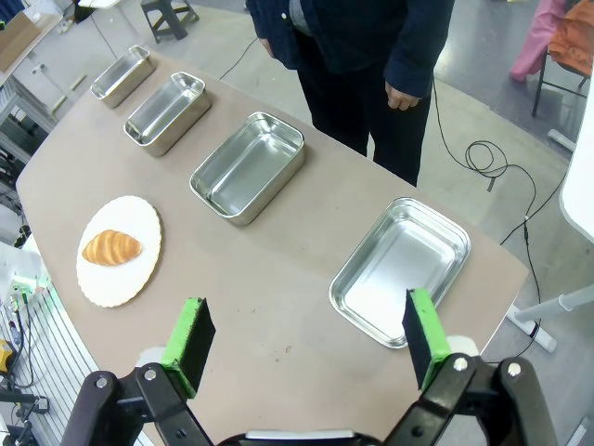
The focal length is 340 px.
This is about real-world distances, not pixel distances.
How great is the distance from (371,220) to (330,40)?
1.155ft

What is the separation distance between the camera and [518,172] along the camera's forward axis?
4.403 feet

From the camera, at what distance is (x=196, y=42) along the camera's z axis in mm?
2239

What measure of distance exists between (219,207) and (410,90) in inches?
15.45

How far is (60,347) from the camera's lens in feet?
2.148

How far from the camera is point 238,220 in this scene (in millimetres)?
519

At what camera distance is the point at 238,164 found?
1.920 ft

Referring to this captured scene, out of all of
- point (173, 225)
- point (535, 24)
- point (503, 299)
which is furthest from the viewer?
point (535, 24)

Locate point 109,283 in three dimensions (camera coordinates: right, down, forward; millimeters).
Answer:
(-334, 92, 557)

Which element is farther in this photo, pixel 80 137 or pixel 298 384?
pixel 80 137

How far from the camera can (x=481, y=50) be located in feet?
5.689

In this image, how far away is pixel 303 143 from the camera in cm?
52.1

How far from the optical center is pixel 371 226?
49.5 centimetres

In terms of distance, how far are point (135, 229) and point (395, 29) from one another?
604mm

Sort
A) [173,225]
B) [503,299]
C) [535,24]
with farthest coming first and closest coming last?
[535,24]
[173,225]
[503,299]

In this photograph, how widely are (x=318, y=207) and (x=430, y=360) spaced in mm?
439

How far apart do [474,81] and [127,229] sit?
1.952 meters

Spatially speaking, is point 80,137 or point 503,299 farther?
point 80,137

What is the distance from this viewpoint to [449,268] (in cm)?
42.7

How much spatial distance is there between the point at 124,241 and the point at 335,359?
40.9 cm

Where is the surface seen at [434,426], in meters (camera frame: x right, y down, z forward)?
(0.035, 0.048, 0.069)

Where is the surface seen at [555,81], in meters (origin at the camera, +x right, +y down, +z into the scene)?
(1.596, -0.920, 1.444)
